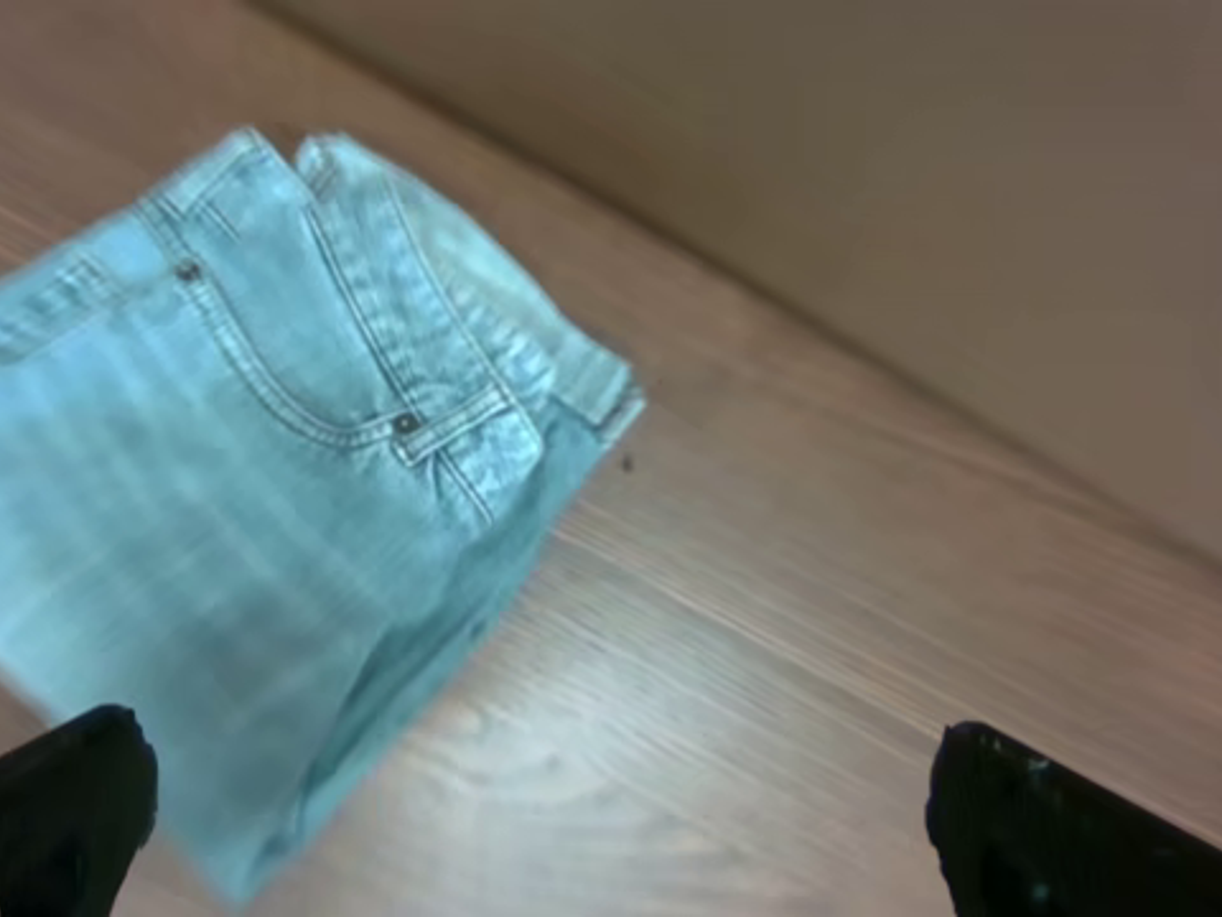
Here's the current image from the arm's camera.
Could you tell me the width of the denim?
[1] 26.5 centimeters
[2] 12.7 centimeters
[1] 26.5 centimeters

